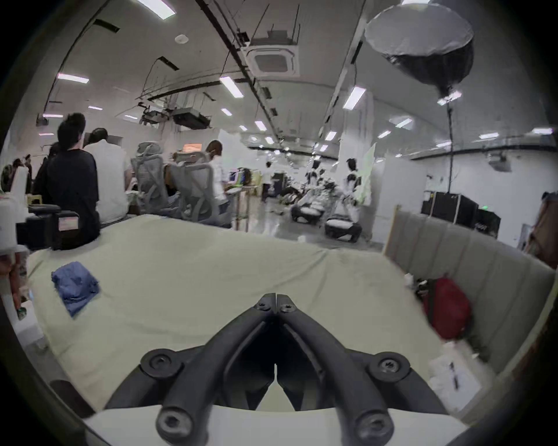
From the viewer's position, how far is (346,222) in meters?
2.924

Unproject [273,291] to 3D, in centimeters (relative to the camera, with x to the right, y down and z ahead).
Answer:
(-2.1, 23.7, 54.7)

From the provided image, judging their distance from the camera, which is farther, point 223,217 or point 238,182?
point 238,182

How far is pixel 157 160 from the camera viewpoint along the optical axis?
121.0 centimetres

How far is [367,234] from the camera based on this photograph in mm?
3062

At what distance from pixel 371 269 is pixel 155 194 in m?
1.948

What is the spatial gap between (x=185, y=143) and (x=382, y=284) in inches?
300.45

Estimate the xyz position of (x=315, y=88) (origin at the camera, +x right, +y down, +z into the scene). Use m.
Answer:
(1.348, -4.972, 4.652)

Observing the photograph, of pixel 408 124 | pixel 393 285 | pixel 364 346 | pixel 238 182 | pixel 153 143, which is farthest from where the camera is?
pixel 408 124

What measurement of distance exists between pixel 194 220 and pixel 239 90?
13.750ft

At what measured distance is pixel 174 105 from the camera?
4821 millimetres

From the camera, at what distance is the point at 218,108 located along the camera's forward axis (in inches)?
220.19

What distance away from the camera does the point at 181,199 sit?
1381 millimetres

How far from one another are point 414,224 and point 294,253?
28.77 inches

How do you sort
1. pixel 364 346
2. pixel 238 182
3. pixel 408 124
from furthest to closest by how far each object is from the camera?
1. pixel 408 124
2. pixel 238 182
3. pixel 364 346

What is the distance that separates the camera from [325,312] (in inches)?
18.31

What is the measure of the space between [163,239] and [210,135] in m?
6.231

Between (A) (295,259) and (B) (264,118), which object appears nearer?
(A) (295,259)

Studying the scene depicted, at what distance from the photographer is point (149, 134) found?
4.893 meters

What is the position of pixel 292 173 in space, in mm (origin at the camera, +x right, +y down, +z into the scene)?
(558, -2015, 6502)

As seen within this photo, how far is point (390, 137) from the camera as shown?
4.961 m

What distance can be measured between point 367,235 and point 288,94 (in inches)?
228.19

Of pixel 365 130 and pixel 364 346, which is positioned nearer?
pixel 364 346
